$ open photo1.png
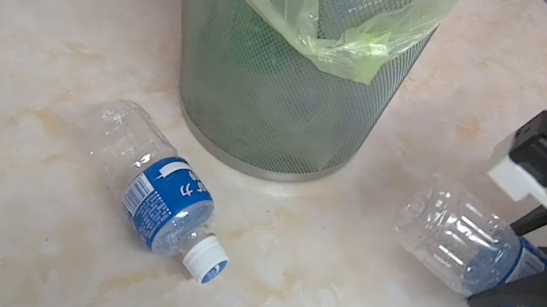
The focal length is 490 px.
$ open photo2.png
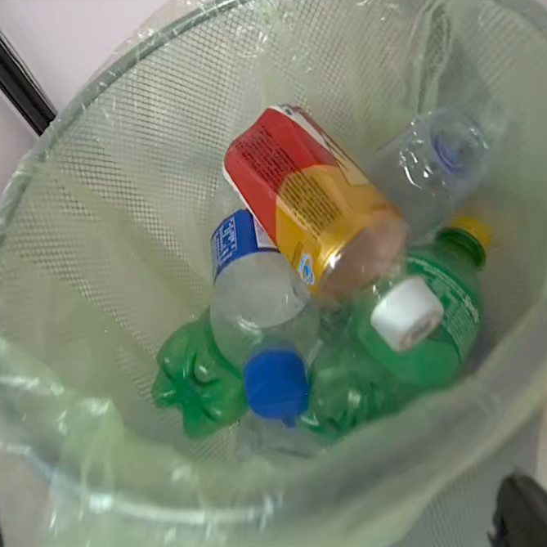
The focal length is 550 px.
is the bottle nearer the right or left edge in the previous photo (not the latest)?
left
